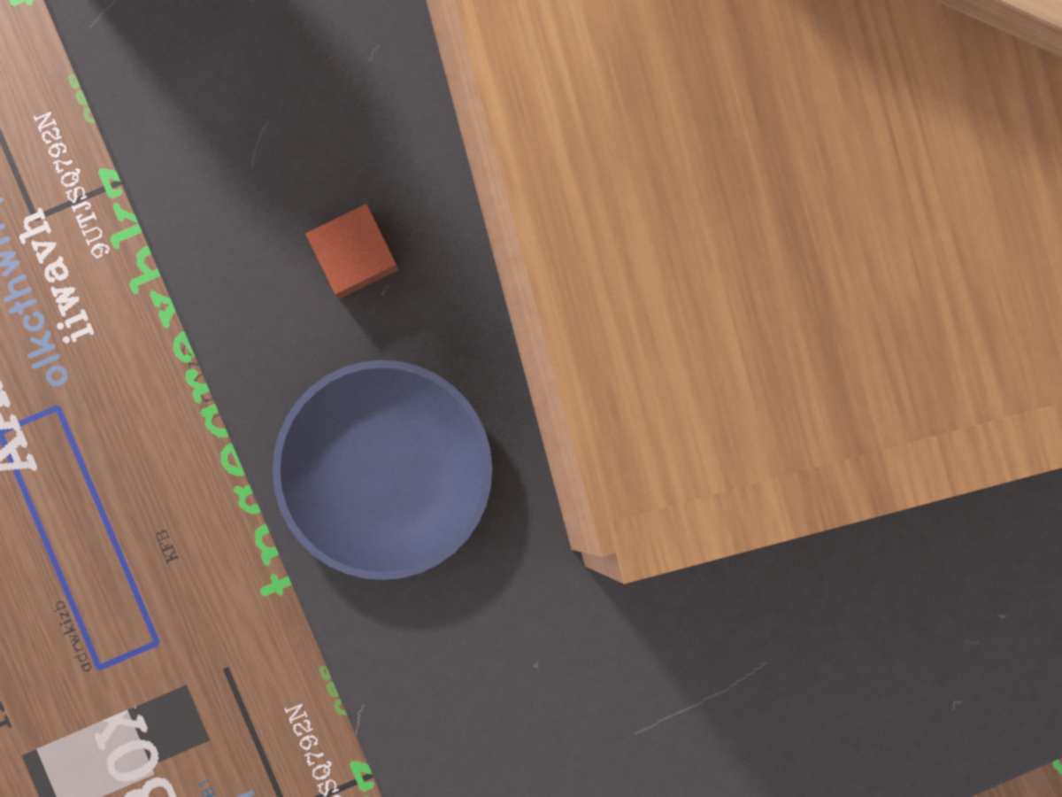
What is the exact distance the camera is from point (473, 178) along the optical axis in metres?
1.312

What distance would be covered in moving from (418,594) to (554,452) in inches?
8.83

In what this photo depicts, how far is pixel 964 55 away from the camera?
0.822 meters

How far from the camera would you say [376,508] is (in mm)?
1322

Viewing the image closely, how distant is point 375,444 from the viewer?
1.323m

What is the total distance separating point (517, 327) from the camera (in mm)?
1207

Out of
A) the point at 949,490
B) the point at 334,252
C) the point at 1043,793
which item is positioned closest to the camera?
the point at 949,490

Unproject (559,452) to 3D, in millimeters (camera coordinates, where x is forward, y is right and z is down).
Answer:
(1017, 9, 16)

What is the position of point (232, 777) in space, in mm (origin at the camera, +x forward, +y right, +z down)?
(2030, -182, 230)

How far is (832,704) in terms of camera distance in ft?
4.343

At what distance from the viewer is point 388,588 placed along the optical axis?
1.325 m

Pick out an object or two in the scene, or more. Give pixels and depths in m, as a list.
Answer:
- block (351, 251): 1.304 m

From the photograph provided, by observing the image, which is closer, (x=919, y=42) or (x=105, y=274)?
(x=919, y=42)

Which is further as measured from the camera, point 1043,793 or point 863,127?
point 1043,793

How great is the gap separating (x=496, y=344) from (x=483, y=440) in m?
0.045

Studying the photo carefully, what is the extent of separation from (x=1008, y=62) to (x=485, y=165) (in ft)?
0.704

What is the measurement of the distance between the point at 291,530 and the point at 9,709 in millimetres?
773

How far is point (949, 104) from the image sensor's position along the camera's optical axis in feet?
2.697
